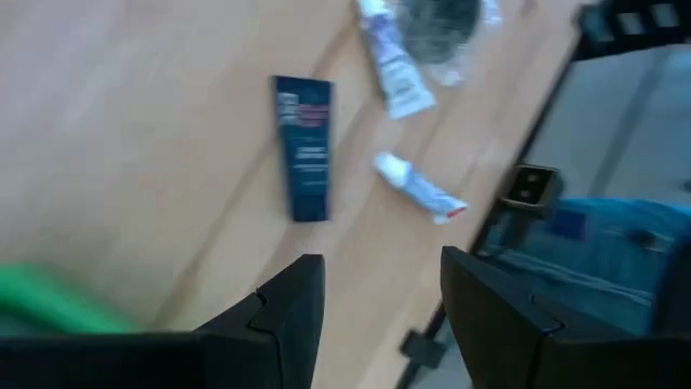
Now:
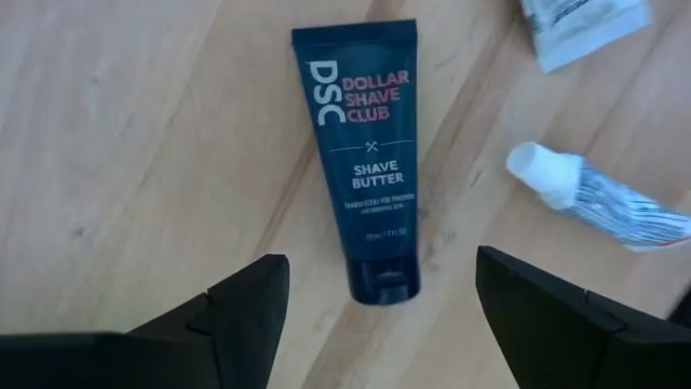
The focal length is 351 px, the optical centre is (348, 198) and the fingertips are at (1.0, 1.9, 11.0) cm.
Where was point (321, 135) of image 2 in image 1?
[284, 130]
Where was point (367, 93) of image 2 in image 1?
[310, 113]
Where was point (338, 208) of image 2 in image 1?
[289, 167]
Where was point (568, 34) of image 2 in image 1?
[401, 102]
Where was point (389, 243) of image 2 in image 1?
[314, 188]
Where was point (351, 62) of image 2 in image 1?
[304, 96]
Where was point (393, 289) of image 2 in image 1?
[315, 212]
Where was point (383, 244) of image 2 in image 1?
[312, 188]
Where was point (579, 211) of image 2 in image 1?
[407, 189]
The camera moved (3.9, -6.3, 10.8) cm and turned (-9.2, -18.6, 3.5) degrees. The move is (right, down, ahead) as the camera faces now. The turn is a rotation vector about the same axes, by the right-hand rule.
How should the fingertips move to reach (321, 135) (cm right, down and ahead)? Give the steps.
Same point in image 1: (284, 130)
Lens distortion: small
With the camera's turn undone = (284, 130) rotated by (9.2, 18.6, -3.5) degrees = (393, 70)
Disparity in x = 393 - 321 = 72 px
Pixels from centre = 393 - 348 = 45 px
Depth = (focal length * move right - pixels from centre * move ahead) / disparity = (351 * 3.9 - 45 * 10.8) / 72 = (1368.9 - 486) / 72 = 882.9 / 72 = 12.3 cm
Right of the camera = (x - centre x) * depth / focal length = (321 - 348) * 12.3 / 351 = -0.9 cm
Down from the camera = (y - centre y) * depth / focal length = (135 - 198) * 12.3 / 351 = -2.2 cm
Offset = (right, down, depth) - fingertips = (-0.9, -2.2, 12.3) - (1.0, 1.9, 11.0) = (-1.9, -4.1, 1.3) cm
Between the fingers? no
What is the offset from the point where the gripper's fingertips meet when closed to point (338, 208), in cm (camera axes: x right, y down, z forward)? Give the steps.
Same point in image 1: (289, 167)
Lens distortion: small
With the camera's turn undone = (289, 167) rotated by (9.2, 18.6, -3.5) degrees = (400, 109)
Disparity in y = 109 - 208 = -99 px
Pixels from centre = 109 - 198 = -89 px
Depth = (focal length * move down - pixels from centre * move ahead) / disparity = (351 * (-6.3) - (-89) * 10.8) / (-99) = (-2211.3 - (-961.2)) / (-99) = -1250.1 / (-99) = 12.6 cm
Right of the camera = (x - centre x) * depth / focal length = (338 - 348) * 12.6 / 351 = -0.4 cm
Down from the camera = (y - centre y) * depth / focal length = (208 - 198) * 12.6 / 351 = 0.4 cm
Offset = (right, down, depth) - fingertips = (-0.4, 0.4, 12.6) - (1.0, 1.9, 11.0) = (-1.4, -1.5, 1.6) cm
Between the fingers? no
